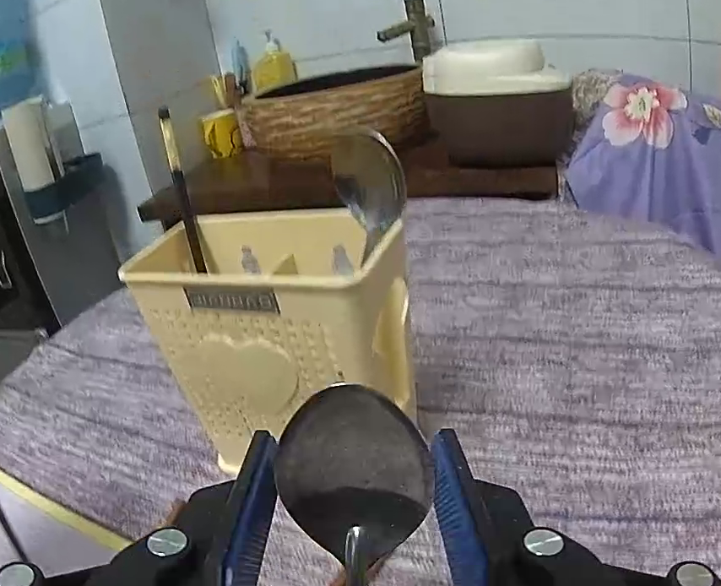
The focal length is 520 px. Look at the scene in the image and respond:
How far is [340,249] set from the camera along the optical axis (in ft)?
0.914

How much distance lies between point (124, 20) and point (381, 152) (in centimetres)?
98.7

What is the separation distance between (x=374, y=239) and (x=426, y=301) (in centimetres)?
23.4

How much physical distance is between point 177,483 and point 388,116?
0.710 m

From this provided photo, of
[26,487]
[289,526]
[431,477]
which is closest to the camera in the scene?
[431,477]

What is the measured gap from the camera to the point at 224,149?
118.5cm

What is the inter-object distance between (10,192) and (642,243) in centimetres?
103.0

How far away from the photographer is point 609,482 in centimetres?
26.4

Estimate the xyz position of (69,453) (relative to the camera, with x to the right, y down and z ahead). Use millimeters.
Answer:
(-239, 130, 364)

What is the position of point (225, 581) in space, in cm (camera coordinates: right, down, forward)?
(-2.0, 4.3, 6.8)

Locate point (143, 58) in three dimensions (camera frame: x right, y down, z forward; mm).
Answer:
(-468, -512, 976)

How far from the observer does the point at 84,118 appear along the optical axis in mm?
978

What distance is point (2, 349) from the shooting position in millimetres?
1014

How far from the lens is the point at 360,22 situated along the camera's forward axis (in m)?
1.129

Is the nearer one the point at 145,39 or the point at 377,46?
the point at 145,39

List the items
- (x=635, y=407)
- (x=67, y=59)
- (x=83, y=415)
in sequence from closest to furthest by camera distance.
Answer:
(x=635, y=407) < (x=83, y=415) < (x=67, y=59)

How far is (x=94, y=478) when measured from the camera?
33.7cm

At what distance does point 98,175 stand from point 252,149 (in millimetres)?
379

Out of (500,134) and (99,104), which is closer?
(500,134)

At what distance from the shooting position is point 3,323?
0.989 meters

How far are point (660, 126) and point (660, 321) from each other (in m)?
0.434

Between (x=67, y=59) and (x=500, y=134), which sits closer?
(x=500, y=134)

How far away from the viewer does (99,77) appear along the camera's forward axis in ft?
3.014
